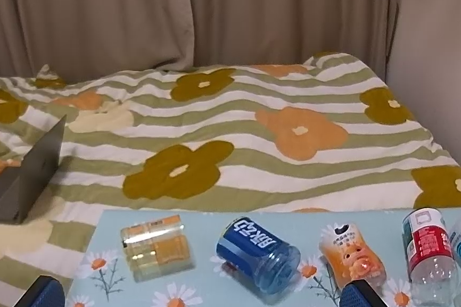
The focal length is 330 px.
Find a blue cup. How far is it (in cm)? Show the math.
Pixel: (257, 255)
Endpoints: (242, 275), (277, 236)
Apparent span = √((277 - 242)² + (275 - 236)²) = 52 px
Real span ≈ 6.0 cm
Depth = focal length × real span / apparent span = 330 × 6.0 / 52 = 38.1 cm
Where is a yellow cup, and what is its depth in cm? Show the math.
Pixel: (157, 253)
Endpoints: (125, 256), (187, 240)
Apparent span = √((187 - 125)² + (256 - 240)²) = 64 px
Real span ≈ 7.9 cm
Depth = focal length × real span / apparent span = 330 × 7.9 / 64 = 40.7 cm
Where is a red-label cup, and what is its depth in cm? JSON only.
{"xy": [429, 255], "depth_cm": 33.1}
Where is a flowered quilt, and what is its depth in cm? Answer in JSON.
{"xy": [206, 137], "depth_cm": 96.6}
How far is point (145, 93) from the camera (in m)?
1.261
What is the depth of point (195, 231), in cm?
47.4
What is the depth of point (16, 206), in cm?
81.5
